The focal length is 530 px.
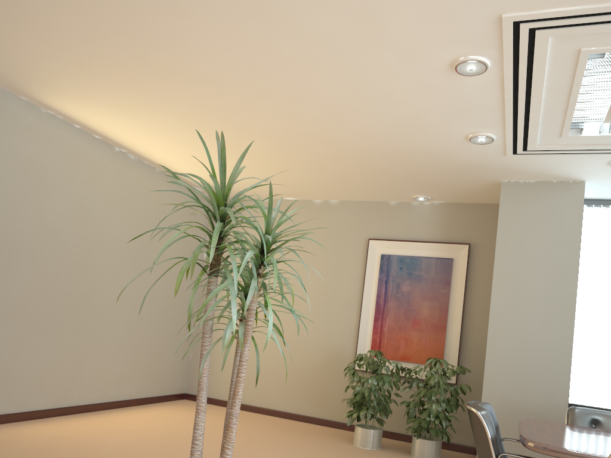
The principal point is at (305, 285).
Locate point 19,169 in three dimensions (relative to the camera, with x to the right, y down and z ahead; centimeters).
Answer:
(-268, -109, 493)

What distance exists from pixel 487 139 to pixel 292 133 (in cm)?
175

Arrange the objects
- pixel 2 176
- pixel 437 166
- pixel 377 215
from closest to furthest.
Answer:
pixel 2 176, pixel 437 166, pixel 377 215

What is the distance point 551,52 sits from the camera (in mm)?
3142

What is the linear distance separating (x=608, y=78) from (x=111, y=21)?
3253 millimetres

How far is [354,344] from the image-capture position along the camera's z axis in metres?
6.91

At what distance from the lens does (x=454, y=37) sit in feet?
10.2

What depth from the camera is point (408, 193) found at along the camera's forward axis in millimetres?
6492

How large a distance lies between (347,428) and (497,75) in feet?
15.4

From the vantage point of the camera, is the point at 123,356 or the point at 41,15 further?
the point at 123,356

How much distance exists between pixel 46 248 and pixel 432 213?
4.51 metres

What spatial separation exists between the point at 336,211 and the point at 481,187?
204cm

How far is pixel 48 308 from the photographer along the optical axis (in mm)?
5361

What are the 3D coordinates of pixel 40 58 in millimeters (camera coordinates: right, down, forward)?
(-2033, -1739, 4033)

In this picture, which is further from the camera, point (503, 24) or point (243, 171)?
point (243, 171)

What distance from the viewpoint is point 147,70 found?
4.02m

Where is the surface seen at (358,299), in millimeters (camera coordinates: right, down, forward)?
(707, 187, 6966)

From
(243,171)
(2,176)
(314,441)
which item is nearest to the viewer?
(2,176)

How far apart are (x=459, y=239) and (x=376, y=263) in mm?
1085

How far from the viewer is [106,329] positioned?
6.15 meters

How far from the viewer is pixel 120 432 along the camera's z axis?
17.0ft

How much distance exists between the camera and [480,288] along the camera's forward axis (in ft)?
21.1
